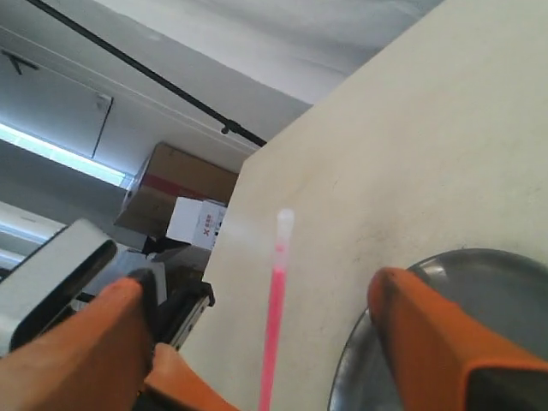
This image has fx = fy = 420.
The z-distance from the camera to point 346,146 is 64.5cm.
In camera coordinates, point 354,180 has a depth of 57.7cm.
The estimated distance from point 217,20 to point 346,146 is 52.8cm.
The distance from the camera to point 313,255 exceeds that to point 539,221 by 27.1cm.
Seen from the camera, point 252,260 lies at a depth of 77.3cm.
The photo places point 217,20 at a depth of 98.1cm.
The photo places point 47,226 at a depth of 339.5cm.
